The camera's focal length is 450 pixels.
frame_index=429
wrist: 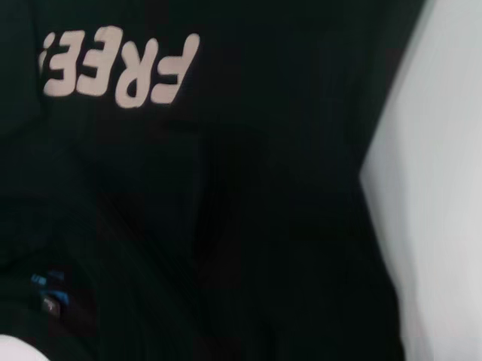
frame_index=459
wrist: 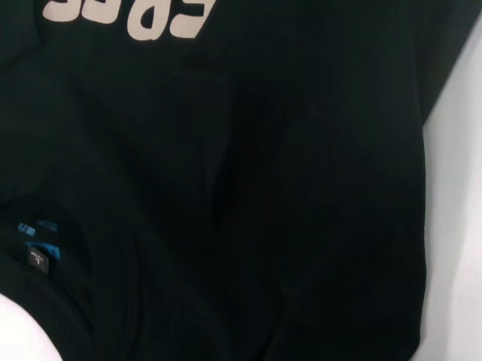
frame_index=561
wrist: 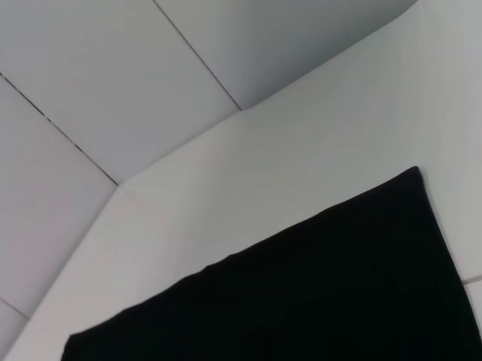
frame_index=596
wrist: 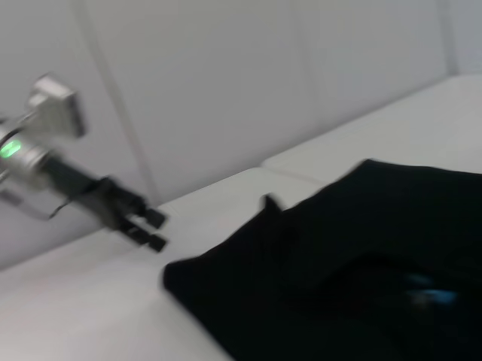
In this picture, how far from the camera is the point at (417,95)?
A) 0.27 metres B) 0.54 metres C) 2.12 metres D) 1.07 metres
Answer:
D
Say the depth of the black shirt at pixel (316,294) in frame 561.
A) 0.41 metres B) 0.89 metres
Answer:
A
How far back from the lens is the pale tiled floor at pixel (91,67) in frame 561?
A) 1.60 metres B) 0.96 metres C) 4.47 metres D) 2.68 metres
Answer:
B
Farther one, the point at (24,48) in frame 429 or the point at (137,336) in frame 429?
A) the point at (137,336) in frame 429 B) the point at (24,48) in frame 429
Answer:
B
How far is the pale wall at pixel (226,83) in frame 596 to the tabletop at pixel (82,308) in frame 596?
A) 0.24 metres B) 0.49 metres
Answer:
B
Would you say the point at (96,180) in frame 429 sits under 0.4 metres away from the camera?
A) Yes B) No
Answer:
A
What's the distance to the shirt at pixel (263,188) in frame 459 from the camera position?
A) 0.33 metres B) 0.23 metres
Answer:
B
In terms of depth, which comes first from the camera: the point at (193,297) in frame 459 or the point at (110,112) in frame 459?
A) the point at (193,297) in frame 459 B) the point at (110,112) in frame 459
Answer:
A
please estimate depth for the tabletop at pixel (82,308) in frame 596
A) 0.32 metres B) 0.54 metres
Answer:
B
